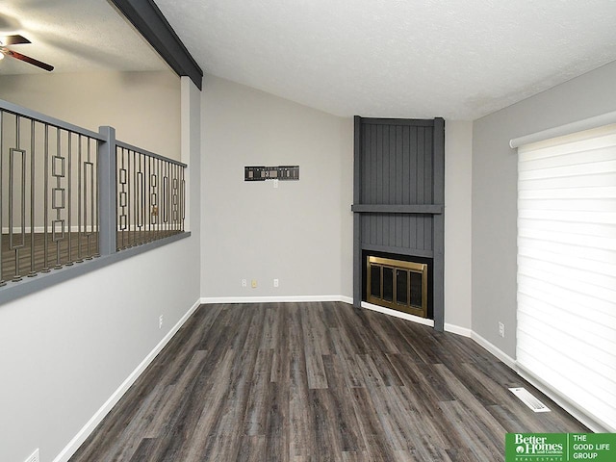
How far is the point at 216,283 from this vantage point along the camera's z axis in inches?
220

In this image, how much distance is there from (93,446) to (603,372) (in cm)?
305

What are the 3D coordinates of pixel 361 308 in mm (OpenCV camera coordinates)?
(701, 1016, 5258)

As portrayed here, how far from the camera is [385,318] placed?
190 inches

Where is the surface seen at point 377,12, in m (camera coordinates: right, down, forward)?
(0.47, -1.48, 2.72)

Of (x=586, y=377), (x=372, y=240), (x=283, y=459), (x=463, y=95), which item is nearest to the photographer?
(x=283, y=459)

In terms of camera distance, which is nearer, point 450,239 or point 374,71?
point 374,71

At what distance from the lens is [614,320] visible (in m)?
2.36

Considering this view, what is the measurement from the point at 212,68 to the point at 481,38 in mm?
3630

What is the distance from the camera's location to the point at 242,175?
18.1 feet

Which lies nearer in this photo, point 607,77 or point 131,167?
point 607,77

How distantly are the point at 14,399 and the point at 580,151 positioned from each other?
3425mm

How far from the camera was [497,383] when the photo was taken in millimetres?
3096

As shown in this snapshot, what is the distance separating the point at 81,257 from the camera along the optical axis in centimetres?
248

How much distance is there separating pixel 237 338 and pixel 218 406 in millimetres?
1407

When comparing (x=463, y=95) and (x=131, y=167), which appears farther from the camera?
(x=131, y=167)

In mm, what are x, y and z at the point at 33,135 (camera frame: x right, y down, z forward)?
(-1326, -462, 1934)

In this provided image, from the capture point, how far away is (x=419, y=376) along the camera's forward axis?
3.20m

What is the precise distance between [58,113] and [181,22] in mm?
2797

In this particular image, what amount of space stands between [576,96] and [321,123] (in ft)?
10.8

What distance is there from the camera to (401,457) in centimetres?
218

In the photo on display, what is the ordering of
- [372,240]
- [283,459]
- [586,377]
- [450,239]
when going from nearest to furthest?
1. [283,459]
2. [586,377]
3. [450,239]
4. [372,240]

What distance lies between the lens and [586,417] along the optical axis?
2.53 m
